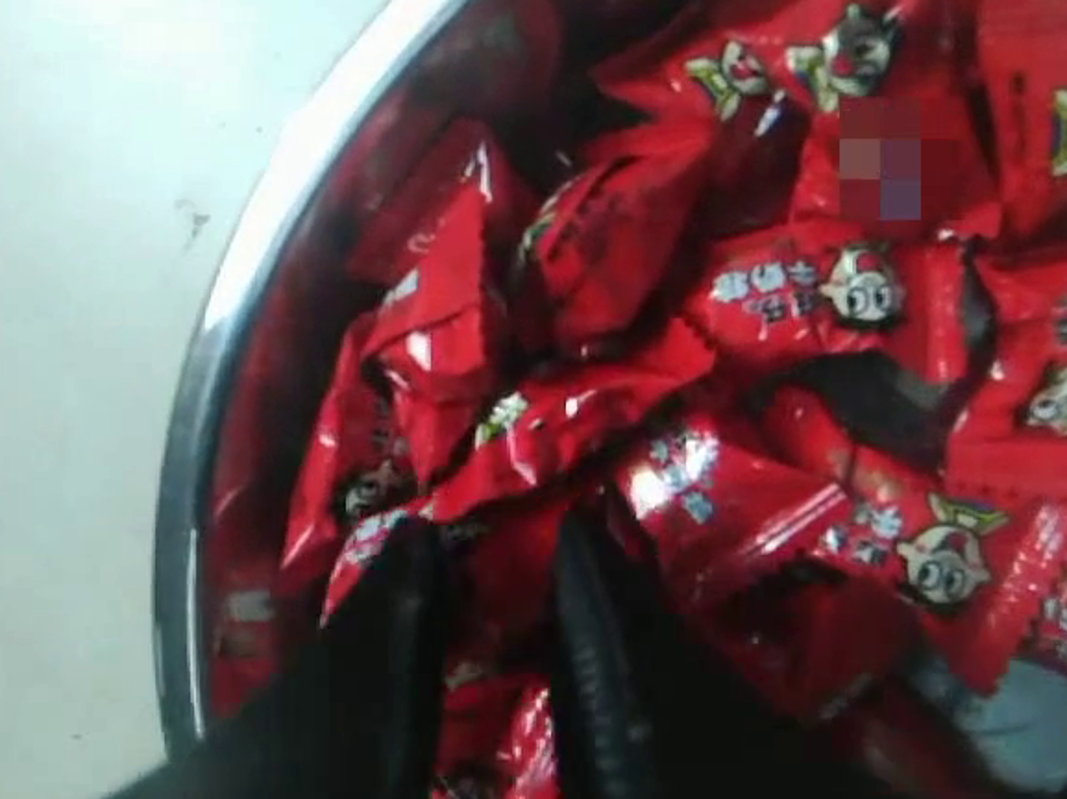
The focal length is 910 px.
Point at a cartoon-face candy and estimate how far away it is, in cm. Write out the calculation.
Location: (944, 557)
Edges: (932, 603), (960, 502)
Apparent size = sqrt((960 - 932)^2 + (603 - 502)^2) = 105 px
True size ≈ 1.4 cm
Depth = focal length * true size / apparent size = 910 * 1.4 / 105 = 12.1 cm
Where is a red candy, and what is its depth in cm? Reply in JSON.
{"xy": [1038, 34], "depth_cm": 10.9}
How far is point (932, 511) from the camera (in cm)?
12.1
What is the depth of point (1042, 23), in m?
0.11
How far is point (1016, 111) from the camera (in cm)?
11.2
